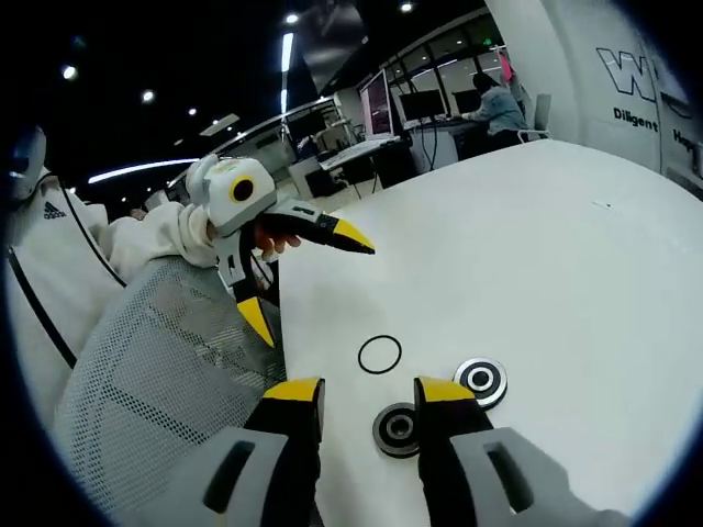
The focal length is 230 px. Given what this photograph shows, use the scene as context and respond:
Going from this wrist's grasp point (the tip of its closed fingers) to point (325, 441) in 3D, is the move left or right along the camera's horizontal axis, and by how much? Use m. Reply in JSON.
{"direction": "left", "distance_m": 0.034}

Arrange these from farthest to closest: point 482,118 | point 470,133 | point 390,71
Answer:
point 390,71 → point 470,133 → point 482,118

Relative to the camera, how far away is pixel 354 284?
1.025 feet

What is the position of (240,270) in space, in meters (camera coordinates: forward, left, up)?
(0.203, 0.117, -0.001)

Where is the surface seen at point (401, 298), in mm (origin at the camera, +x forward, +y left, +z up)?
(262, -45, -33)

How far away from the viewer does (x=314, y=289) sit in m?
0.336

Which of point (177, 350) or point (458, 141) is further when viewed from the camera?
point (458, 141)

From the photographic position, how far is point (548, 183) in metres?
0.359

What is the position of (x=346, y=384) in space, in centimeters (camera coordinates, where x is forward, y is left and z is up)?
(19.5, 1.4, -10.6)

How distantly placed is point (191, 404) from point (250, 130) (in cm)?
570.3

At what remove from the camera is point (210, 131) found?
3441mm

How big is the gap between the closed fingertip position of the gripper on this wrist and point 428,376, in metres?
0.077

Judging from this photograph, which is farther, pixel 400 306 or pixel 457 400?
pixel 400 306

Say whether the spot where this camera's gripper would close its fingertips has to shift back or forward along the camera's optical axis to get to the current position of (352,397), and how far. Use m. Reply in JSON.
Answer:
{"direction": "forward", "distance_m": 0.057}

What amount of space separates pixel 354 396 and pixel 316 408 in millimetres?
114

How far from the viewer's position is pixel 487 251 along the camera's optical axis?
10.64 inches

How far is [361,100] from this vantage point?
0.777 meters

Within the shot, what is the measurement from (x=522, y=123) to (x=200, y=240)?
6.958 ft

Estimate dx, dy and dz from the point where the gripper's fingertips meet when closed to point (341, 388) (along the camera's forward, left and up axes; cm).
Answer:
(6.8, 2.3, -4.7)

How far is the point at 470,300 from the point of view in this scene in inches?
8.78

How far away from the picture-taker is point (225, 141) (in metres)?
4.100

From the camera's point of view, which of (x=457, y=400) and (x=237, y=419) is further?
(x=237, y=419)

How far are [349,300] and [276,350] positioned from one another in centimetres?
11.7

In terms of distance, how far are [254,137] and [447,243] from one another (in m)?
5.550

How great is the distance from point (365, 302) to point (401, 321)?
0.190 ft

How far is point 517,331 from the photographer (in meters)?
0.172

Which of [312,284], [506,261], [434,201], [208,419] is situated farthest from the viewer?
[434,201]
